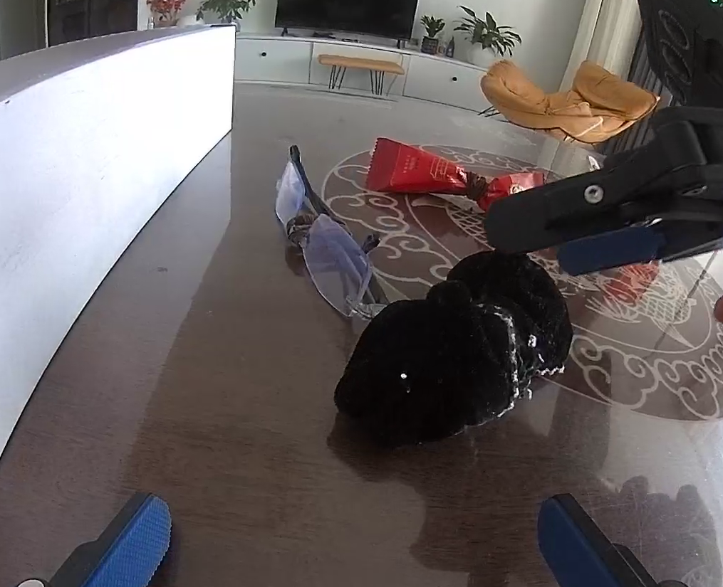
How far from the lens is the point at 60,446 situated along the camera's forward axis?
0.365ft

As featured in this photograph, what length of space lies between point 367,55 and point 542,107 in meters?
1.251

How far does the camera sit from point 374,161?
0.286 metres

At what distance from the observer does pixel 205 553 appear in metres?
0.096

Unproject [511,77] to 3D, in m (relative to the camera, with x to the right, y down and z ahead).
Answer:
(0.796, -1.196, 2.078)

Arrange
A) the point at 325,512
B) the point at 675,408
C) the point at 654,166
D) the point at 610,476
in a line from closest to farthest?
the point at 654,166
the point at 325,512
the point at 610,476
the point at 675,408

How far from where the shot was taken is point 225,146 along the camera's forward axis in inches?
12.74

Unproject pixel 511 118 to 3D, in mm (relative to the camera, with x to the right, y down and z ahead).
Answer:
(711, -870, 1926)

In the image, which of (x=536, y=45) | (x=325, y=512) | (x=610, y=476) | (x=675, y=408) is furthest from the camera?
(x=536, y=45)

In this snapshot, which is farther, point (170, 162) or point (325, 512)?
point (170, 162)

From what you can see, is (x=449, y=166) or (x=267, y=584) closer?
(x=267, y=584)

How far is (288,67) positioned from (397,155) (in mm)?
2766

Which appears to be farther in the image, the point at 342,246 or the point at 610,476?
the point at 342,246

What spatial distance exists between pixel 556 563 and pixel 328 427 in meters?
0.081

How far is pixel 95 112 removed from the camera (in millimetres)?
142

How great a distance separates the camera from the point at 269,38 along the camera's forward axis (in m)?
2.487

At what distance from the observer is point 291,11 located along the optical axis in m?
2.538

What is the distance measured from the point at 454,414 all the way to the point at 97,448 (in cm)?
11.2

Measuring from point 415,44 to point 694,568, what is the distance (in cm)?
320.8

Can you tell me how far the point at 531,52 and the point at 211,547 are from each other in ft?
11.225

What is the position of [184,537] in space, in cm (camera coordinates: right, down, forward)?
(-4.8, 6.4, 9.8)

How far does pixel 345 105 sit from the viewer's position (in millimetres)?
471

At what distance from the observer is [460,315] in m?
0.127
